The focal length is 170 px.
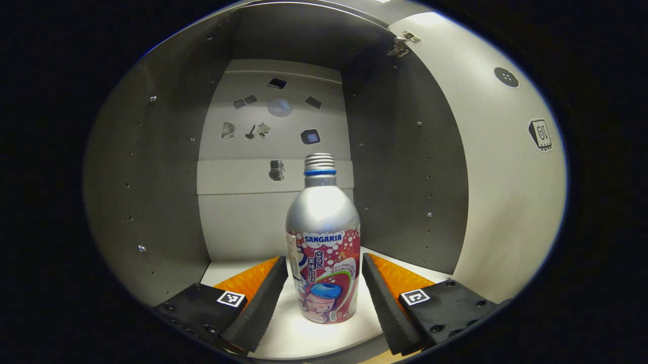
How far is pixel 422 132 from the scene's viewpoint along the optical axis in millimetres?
207

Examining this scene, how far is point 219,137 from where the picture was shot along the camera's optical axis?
0.29 metres

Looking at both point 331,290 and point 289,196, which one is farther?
point 289,196

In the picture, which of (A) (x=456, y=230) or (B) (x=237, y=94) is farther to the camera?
(B) (x=237, y=94)

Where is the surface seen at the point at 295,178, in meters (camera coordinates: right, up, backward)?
(-0.058, 0.013, -0.350)

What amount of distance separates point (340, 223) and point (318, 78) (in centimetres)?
50.1

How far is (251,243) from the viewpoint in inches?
11.79

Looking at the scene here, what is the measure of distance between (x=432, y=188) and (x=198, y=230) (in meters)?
0.42

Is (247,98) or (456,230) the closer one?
(456,230)

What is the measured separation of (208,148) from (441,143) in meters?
0.43

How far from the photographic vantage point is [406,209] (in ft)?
0.81

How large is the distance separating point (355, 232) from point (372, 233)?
0.805 feet

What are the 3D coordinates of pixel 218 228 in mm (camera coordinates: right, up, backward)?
(-213, -104, -274)

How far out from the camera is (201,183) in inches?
10.35

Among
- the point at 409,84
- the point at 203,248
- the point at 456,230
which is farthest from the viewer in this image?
the point at 203,248

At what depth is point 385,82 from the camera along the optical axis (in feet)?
0.83

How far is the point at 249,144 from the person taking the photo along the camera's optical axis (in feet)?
1.04

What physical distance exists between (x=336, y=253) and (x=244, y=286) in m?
0.08

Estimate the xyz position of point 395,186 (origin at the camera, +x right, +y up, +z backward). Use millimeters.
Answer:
(132, -5, -271)

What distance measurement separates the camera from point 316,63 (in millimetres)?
392

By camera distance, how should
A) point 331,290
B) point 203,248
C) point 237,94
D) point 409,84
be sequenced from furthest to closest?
point 237,94, point 203,248, point 409,84, point 331,290

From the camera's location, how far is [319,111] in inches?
15.47

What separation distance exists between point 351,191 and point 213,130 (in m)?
0.37
